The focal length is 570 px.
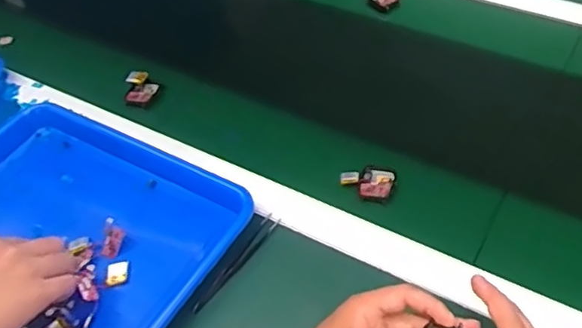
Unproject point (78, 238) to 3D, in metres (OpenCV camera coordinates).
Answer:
(-0.206, 0.073, 0.613)

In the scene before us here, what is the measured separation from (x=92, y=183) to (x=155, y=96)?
5.74 inches

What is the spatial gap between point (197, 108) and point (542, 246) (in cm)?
43.0

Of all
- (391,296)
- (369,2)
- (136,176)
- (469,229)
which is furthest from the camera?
(369,2)

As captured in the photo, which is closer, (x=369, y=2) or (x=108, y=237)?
(x=108, y=237)

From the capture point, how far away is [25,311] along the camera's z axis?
0.485 meters

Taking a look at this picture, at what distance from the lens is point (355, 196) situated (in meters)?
0.597

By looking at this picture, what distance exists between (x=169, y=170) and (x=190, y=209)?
0.176 feet

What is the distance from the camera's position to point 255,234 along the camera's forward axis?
57.8 cm

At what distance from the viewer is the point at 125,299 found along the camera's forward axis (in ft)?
1.857

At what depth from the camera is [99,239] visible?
0.598m

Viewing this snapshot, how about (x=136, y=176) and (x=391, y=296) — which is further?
(x=136, y=176)

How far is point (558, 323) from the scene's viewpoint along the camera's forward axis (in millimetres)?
472

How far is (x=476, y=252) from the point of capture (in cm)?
53.2

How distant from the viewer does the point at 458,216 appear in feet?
1.838

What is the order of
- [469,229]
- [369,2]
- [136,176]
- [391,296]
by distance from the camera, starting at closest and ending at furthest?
[391,296] < [469,229] < [136,176] < [369,2]

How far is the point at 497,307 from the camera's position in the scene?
41.0cm

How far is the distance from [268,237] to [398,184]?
14.4cm

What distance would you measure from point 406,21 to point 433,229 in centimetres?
35.1

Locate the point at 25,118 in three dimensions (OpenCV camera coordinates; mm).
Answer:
(-296, -54, 709)

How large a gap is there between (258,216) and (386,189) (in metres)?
0.132

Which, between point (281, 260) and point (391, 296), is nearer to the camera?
point (391, 296)

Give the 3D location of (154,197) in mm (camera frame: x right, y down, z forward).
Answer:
(-138, 35, 628)
